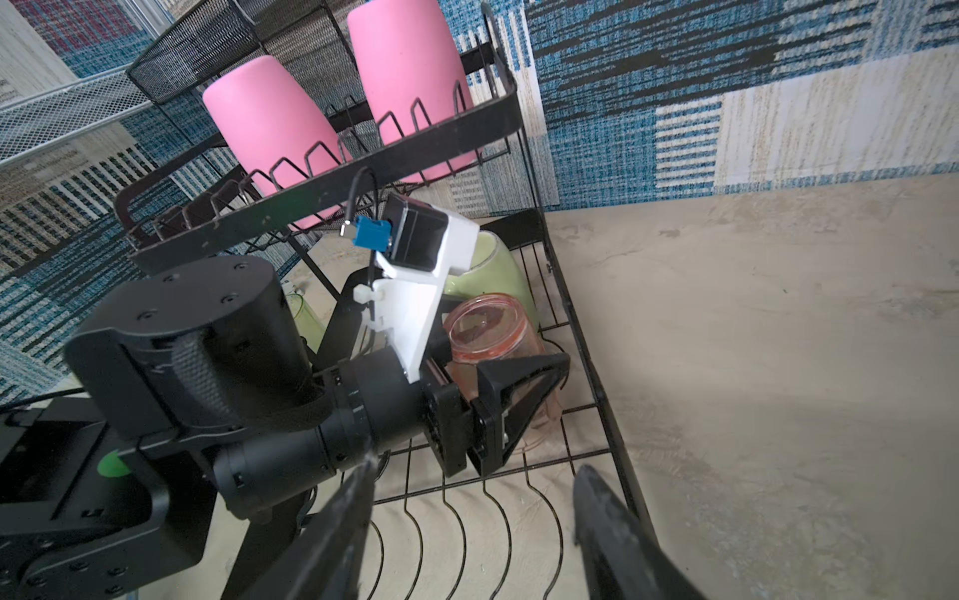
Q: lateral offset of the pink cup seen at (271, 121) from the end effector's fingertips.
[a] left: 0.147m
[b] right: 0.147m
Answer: [a] left: 0.147m
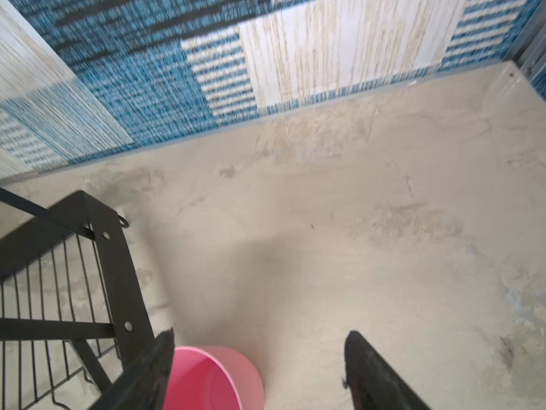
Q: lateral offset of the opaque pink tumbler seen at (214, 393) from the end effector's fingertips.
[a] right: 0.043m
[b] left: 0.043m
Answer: [b] left: 0.043m
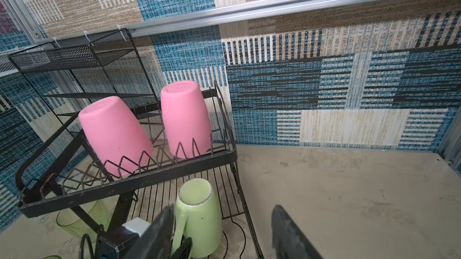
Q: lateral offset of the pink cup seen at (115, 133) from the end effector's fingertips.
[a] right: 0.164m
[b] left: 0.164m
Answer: [b] left: 0.164m
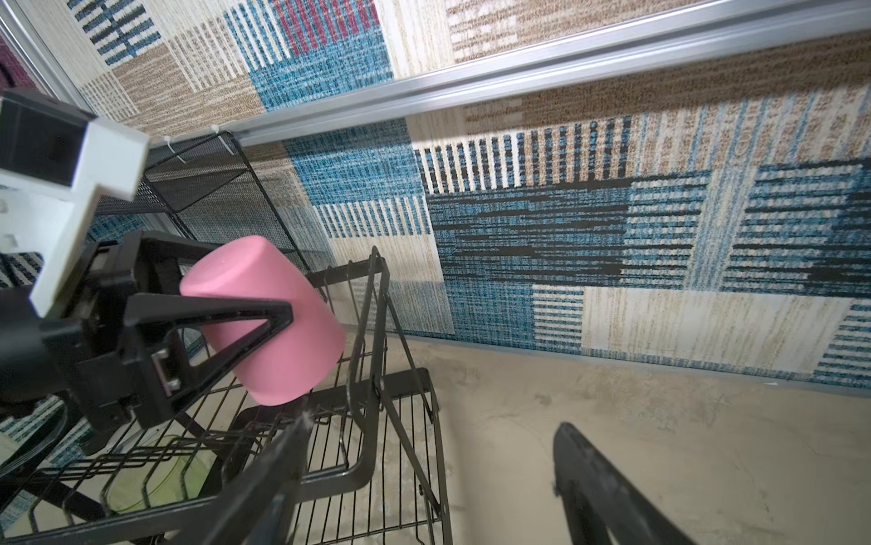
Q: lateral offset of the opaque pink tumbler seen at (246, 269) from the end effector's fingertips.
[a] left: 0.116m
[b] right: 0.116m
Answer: [a] left: 0.116m
